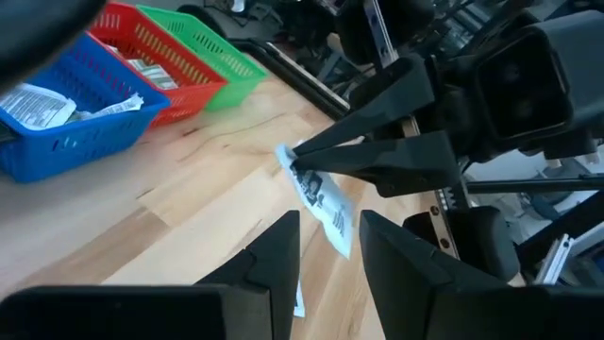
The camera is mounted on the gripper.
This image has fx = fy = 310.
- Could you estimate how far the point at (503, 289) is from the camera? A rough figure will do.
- From the lens, the point at (503, 289) is about 0.04 m away.
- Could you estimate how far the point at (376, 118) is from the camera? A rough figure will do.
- From the lens, the point at (376, 118) is about 0.16 m away.
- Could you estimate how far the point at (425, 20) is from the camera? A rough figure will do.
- From the lens, the point at (425, 20) is about 0.18 m away.
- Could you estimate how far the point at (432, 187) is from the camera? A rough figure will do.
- From the lens, the point at (432, 187) is about 0.17 m away.
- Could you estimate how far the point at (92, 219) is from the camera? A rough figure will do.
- From the lens, the point at (92, 219) is about 0.21 m away.
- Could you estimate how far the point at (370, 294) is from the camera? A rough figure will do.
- From the lens, the point at (370, 294) is about 0.31 m away.
